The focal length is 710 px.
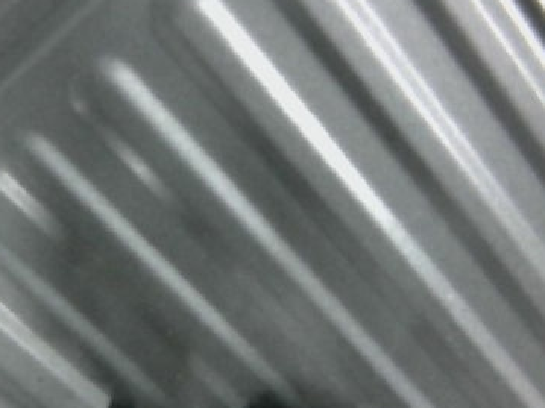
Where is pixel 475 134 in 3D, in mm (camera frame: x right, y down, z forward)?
(40, -14, 145)

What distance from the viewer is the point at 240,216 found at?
140 millimetres

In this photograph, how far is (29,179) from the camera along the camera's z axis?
5.06 inches

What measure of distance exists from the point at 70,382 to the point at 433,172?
8.6 cm

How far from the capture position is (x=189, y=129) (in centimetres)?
13.2

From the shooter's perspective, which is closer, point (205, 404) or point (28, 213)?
point (28, 213)

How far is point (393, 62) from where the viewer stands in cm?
13.7

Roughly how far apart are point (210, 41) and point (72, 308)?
2.32 inches

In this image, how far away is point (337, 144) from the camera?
13.9 centimetres

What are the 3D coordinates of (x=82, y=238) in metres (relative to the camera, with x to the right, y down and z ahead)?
(-0.037, 0.007, 0.134)

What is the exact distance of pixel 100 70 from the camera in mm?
126

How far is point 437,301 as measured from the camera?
155 millimetres

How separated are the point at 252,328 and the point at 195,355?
0.044 ft

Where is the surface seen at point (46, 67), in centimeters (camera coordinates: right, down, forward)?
(-4.0, -2.5, 12.3)

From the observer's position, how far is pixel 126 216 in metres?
0.14

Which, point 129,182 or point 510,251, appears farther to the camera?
point 510,251

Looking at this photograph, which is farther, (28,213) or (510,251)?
(510,251)

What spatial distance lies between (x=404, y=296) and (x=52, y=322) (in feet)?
0.24

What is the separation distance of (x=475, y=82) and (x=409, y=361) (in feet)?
0.20

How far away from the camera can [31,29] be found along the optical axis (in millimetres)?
121

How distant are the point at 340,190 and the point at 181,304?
1.55 inches
